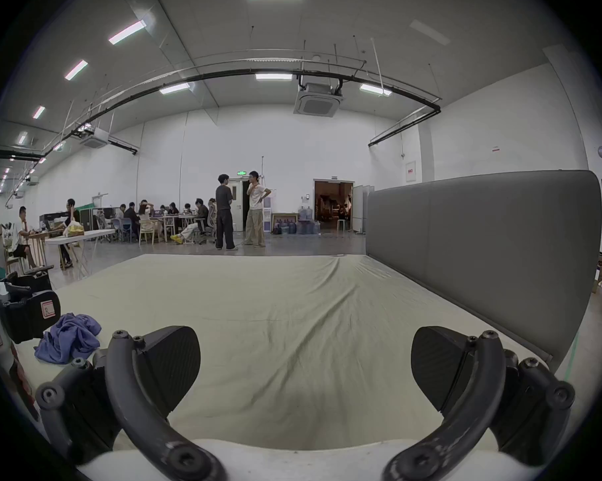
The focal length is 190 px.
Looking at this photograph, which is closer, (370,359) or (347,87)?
(370,359)

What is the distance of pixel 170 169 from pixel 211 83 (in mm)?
3858

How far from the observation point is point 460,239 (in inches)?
21.61

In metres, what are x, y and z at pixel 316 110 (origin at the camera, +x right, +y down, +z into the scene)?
(0.351, -3.095, 3.777)

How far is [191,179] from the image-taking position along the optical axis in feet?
21.26

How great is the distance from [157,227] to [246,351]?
5697mm

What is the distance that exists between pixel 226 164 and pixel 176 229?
3223 mm

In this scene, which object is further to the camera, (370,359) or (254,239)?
(254,239)

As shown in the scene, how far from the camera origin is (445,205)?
0.62 meters

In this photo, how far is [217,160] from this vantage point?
21.356 feet

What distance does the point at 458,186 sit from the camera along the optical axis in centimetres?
54.3

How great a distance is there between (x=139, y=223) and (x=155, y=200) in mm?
2898

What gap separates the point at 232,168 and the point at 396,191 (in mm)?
6950

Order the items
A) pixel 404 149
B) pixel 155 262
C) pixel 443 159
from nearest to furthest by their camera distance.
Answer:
pixel 155 262 → pixel 443 159 → pixel 404 149

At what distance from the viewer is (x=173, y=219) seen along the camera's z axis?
4.53m

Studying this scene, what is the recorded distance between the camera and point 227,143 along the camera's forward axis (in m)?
6.43

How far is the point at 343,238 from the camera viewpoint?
581.3 cm

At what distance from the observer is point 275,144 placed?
666.8cm

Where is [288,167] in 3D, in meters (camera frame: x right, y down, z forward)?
(-0.505, -2.824, 6.872)

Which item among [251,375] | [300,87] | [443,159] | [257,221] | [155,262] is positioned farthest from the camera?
[443,159]

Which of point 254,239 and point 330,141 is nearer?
point 254,239

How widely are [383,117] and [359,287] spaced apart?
29.748 ft

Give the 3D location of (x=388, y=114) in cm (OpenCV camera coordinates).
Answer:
(383.9, -555.1, 647.9)
